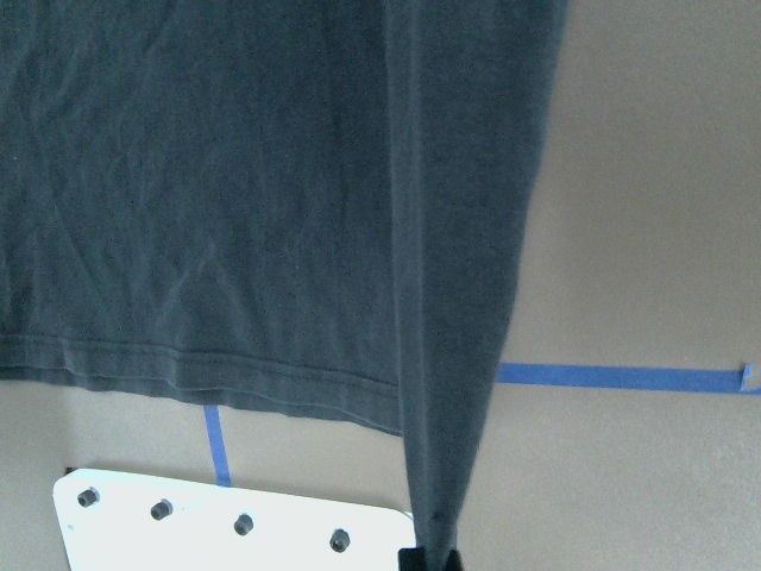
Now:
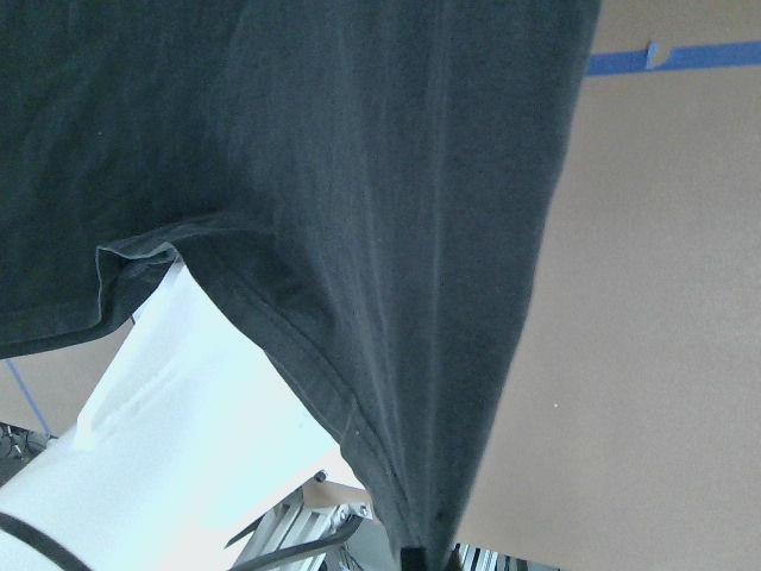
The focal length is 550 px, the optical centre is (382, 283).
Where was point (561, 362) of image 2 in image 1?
out of view
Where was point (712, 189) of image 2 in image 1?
out of view
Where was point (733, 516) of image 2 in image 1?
out of view
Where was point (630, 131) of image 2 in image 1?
[725, 455]
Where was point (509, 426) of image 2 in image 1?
out of view
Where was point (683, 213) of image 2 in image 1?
out of view
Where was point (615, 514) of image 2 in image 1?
out of view
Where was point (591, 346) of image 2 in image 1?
out of view
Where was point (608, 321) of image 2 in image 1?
out of view
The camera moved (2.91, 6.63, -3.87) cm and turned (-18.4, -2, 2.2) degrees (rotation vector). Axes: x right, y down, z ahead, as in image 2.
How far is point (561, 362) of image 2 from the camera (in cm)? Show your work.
In image 1: out of view, so can't triangulate
Estimated depth ≈ 35.4 cm
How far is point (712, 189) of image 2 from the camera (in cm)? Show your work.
In image 1: out of view, so can't triangulate
Estimated depth ≈ 27.1 cm
